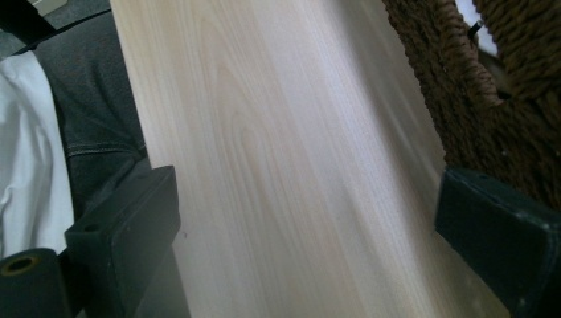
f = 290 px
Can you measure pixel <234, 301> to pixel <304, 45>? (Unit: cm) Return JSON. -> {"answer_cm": 17.8}
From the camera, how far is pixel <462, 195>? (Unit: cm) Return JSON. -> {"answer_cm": 8.3}
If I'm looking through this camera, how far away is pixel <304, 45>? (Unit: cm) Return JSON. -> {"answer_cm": 20.2}
